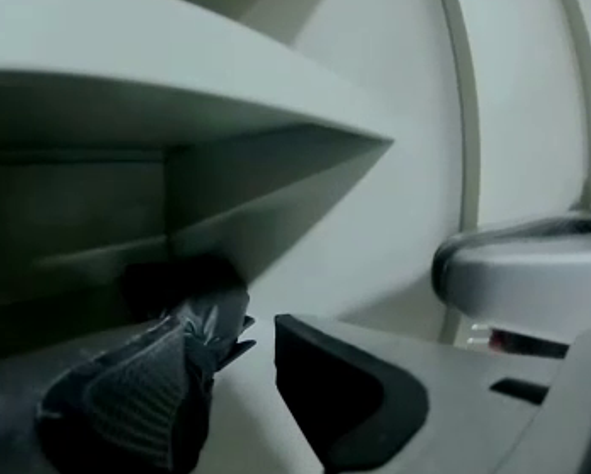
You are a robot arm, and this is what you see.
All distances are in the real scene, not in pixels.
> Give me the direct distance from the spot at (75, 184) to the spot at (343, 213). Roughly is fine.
35 cm.
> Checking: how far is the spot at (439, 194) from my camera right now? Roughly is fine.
17 cm.
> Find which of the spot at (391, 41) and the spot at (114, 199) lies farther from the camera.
The spot at (114, 199).
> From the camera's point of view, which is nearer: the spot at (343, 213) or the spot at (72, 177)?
The spot at (343, 213).
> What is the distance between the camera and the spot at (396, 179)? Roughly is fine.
18 cm.
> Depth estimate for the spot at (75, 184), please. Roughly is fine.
27 cm.
